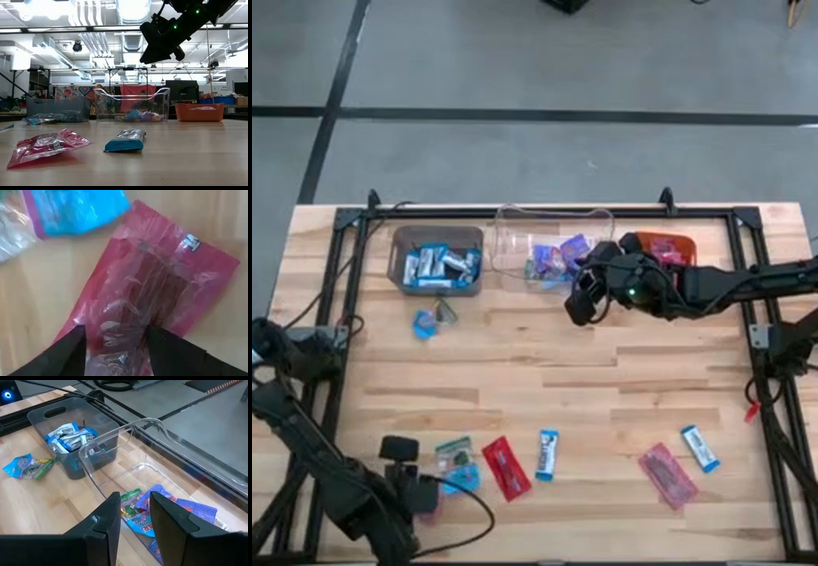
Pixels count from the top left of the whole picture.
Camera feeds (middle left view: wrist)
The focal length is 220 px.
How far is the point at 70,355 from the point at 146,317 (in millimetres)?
48

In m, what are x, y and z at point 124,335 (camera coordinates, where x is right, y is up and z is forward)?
(0.000, -0.026, 0.108)

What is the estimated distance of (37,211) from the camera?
0.096 meters

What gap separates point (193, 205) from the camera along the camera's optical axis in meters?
0.105

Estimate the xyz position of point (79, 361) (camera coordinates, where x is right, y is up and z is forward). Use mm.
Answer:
(-17, -30, 82)

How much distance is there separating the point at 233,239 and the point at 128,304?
0.056 metres

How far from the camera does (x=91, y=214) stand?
0.318 feet

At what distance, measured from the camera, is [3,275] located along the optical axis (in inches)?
4.32

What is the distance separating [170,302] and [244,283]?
0.117 ft

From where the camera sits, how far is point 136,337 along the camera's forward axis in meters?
0.109

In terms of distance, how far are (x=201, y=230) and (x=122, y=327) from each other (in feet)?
0.190

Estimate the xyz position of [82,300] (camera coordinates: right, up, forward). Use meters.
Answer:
(-0.021, -0.009, 0.109)

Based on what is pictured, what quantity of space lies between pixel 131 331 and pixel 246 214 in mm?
74

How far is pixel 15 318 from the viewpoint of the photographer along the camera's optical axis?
11.3 cm

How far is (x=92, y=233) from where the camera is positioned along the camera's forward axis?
107 millimetres

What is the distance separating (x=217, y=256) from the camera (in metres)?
0.105

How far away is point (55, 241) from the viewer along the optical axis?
107 millimetres

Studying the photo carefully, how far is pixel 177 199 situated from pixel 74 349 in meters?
0.080
